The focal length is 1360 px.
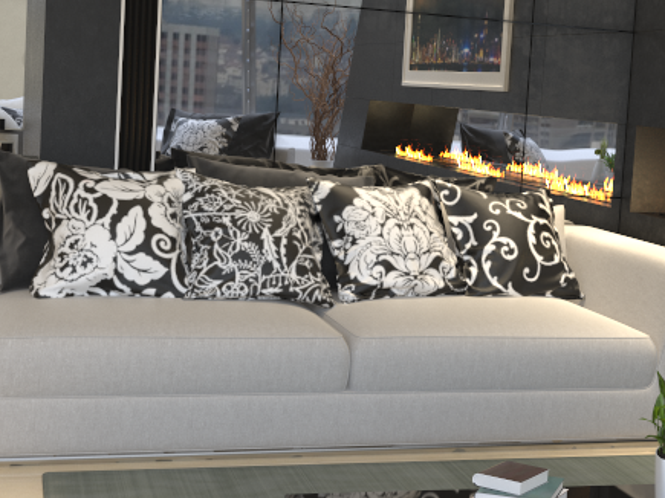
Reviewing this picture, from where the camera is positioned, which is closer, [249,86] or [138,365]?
[138,365]

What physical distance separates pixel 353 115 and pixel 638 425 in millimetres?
1905

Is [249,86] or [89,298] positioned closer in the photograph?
[89,298]

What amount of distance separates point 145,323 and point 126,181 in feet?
2.43

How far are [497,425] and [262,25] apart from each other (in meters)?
2.07

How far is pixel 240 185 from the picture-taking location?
5202 millimetres

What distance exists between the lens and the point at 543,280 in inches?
215

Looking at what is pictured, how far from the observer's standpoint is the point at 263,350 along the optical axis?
4521mm

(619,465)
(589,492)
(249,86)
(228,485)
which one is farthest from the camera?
(249,86)

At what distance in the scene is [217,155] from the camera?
581 centimetres

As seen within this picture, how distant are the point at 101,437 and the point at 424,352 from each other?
109 centimetres

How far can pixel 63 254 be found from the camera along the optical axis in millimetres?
4881

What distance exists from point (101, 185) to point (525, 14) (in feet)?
7.06

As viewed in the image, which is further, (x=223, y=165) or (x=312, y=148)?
(x=312, y=148)

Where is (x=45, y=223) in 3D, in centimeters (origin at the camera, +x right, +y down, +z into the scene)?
(-103, -9, 508)

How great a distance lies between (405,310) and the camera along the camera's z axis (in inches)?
194

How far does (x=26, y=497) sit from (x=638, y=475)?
195cm

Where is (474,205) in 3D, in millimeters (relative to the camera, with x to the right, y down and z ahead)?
(578, -177, 5494)

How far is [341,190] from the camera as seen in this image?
5.31 m

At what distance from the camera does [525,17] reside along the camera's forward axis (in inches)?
238

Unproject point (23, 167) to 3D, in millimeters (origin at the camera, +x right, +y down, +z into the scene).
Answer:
(-1138, -306, 5212)

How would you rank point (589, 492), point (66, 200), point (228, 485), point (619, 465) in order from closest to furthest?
point (589, 492)
point (228, 485)
point (619, 465)
point (66, 200)

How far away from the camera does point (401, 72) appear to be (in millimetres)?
5946
